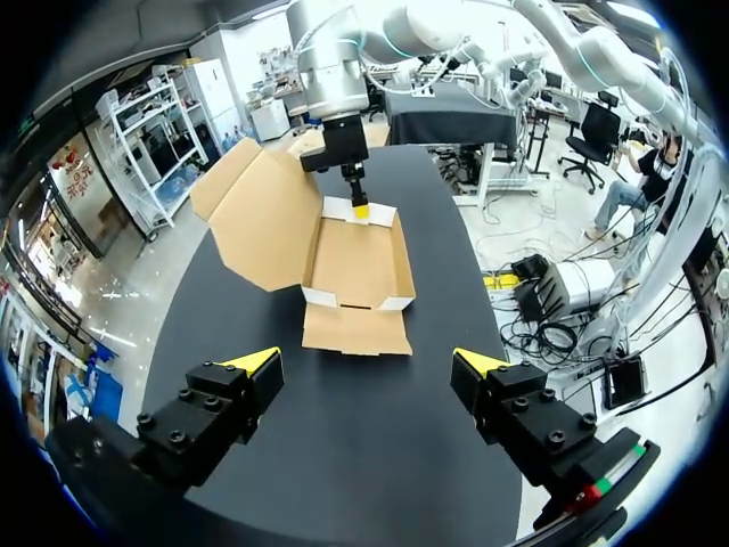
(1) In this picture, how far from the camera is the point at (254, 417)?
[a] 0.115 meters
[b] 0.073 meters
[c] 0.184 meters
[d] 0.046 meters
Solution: b
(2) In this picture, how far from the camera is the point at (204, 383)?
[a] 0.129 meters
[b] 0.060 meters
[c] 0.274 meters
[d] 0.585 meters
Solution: b
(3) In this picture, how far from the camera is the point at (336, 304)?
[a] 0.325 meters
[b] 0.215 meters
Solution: a
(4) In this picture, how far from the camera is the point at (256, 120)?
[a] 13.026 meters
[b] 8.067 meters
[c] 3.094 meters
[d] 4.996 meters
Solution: c
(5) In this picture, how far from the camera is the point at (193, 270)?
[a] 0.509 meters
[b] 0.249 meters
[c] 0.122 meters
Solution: a
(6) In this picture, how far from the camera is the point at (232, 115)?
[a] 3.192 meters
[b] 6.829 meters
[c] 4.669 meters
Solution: a
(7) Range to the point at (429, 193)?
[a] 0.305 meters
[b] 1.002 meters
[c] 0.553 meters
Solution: c
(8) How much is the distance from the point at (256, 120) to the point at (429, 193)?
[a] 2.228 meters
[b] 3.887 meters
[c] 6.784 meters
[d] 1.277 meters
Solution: b
